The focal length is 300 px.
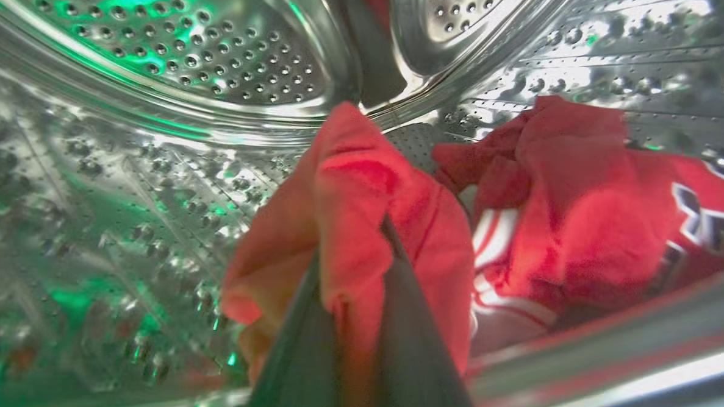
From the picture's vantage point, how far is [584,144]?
0.18 m

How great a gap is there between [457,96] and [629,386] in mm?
305

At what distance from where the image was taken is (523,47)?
1.012 feet

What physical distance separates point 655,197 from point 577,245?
0.05 meters

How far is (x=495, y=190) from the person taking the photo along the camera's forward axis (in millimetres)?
189

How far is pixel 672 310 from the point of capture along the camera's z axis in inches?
4.85

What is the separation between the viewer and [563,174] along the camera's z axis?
16.7cm

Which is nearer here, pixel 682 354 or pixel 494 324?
pixel 682 354

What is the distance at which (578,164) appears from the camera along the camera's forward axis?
0.17 metres

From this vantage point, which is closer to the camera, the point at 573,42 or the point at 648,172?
the point at 648,172

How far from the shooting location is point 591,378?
0.400ft

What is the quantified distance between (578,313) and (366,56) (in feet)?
0.94

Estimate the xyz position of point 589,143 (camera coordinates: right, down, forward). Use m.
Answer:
(0.138, -0.036, 0.177)

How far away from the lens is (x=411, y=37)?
0.30m

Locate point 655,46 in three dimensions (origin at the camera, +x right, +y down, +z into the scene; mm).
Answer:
(252, -136, 239)

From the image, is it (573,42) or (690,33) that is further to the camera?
(573,42)

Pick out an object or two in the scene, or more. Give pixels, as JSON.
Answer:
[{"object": "plain red garment", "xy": [357, 187]}]

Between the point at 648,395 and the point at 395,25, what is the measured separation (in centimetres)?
31.8
